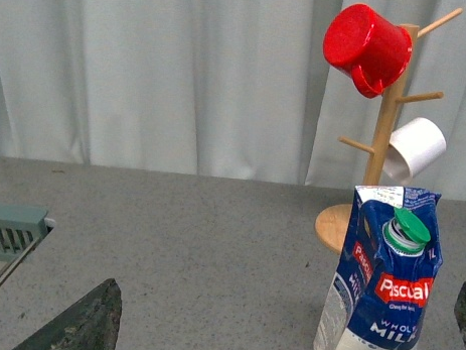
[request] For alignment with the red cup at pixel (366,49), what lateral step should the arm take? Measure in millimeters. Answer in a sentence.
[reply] The lateral shift required before the jaws line up with the red cup at pixel (366,49) is 108 millimeters right.
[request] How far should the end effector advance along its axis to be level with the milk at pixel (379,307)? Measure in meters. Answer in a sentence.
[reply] Along the gripper's pointing direction, the milk at pixel (379,307) lies ahead of the fingertips by 0.135 meters.
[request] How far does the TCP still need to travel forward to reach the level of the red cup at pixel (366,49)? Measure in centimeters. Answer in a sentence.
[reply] The forward offset of the red cup at pixel (366,49) from the gripper's fingertips along the gripper's pointing direction is 35.0 centimeters.
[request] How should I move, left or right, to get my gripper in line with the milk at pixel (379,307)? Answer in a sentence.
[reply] From the hand's current position, the milk at pixel (379,307) is to the right.
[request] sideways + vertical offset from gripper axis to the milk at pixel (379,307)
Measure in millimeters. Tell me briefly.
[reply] You'd move 82 millimeters right and 127 millimeters down.
